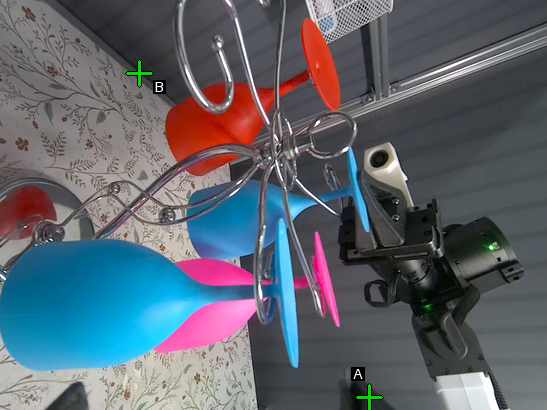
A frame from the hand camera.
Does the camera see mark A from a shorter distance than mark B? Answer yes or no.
Yes.
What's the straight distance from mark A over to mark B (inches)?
Straight-line distance, mark A to mark B: 26.6 inches.
